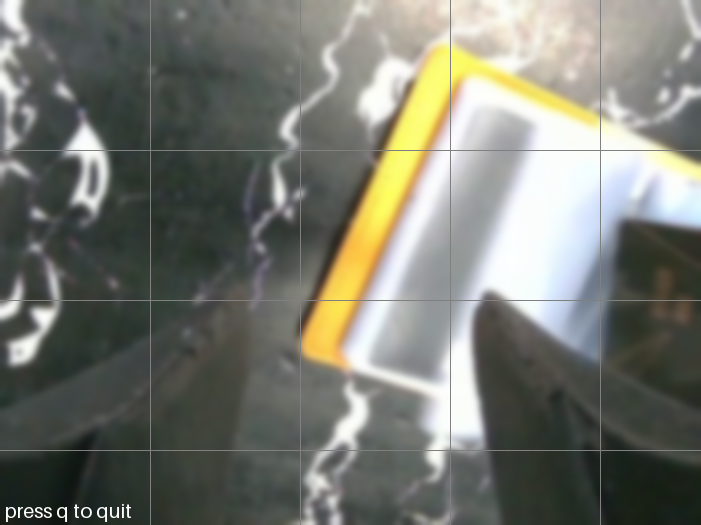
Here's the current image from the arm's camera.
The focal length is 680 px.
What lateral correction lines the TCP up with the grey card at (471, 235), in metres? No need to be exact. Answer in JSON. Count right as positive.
{"right_m": 0.03}
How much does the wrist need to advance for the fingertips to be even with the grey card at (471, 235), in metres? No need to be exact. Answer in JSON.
{"answer_m": 0.05}
